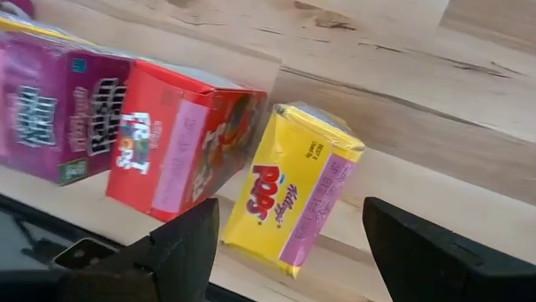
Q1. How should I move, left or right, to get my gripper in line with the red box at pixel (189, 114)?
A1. I'd say left.

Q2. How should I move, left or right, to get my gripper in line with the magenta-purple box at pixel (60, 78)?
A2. I'd say left.

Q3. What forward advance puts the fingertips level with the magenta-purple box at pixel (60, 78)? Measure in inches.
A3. Approx. 1.8 inches.

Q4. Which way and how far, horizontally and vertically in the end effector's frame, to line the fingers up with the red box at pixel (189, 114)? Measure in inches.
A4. Move 1.8 inches to the left and 1.2 inches up.

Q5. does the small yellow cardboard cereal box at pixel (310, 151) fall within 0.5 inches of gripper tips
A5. No

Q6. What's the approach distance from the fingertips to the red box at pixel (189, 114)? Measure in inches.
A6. Roughly 1.2 inches.

